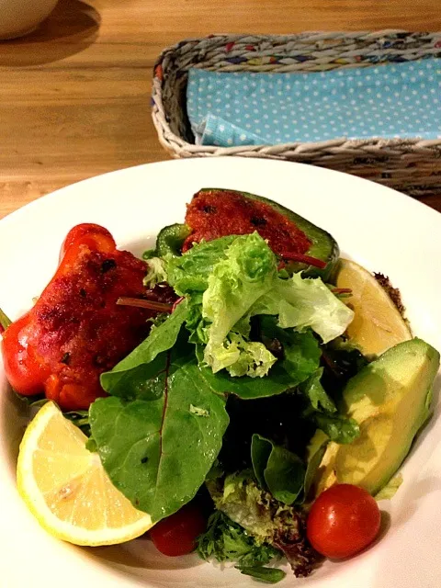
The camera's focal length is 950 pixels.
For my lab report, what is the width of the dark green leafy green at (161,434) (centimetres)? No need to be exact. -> About 5 cm
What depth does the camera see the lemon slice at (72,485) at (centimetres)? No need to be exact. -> About 36 cm
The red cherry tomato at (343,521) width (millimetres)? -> About 28 mm
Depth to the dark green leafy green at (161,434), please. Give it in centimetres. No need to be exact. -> About 35 cm
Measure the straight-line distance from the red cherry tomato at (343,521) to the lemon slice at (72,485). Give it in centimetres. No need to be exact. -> About 10 cm
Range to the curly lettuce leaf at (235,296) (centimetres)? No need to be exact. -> About 34 cm
